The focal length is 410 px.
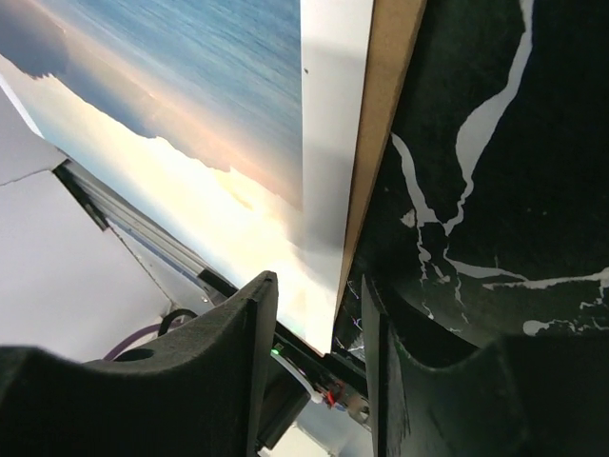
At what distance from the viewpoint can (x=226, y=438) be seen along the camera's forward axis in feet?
0.28

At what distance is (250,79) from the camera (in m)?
0.11

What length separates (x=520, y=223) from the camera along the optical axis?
0.09 m

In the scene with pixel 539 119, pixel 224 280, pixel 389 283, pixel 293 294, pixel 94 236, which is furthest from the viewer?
pixel 94 236

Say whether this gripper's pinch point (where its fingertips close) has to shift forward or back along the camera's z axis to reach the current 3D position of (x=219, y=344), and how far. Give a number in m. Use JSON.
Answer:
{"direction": "back", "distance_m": 0.067}

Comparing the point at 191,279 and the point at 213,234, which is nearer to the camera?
the point at 213,234

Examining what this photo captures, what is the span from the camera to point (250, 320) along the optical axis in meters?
0.11

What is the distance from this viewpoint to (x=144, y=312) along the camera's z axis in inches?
24.52

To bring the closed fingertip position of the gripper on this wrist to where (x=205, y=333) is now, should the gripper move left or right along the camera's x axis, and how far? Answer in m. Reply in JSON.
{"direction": "left", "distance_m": 0.026}

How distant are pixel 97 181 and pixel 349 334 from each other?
298 millimetres

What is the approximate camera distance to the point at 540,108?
67mm

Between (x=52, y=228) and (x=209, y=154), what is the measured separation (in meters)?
0.39

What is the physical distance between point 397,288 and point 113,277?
0.50 m

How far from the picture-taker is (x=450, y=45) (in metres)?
0.07

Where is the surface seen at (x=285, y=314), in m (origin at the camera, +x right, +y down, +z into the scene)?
(-0.011, 0.054, 0.261)

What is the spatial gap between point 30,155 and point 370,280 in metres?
0.42

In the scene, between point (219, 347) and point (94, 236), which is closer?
point (219, 347)

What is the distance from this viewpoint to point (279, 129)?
12.1cm

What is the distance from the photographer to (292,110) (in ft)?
0.36

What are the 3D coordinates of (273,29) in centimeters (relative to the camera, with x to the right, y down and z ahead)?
(-0.7, -4.5, 9.5)

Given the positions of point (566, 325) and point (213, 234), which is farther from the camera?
point (213, 234)

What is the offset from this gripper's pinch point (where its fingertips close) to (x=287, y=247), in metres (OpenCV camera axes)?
(-0.011, -0.011, 0.029)

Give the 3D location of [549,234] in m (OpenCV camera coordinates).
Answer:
(0.052, 0.001, 0.083)

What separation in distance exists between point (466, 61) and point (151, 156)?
17.8 cm

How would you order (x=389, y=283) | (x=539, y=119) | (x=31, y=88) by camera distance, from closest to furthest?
(x=539, y=119), (x=389, y=283), (x=31, y=88)

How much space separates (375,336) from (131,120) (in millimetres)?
153

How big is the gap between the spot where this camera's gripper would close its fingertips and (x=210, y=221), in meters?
0.10
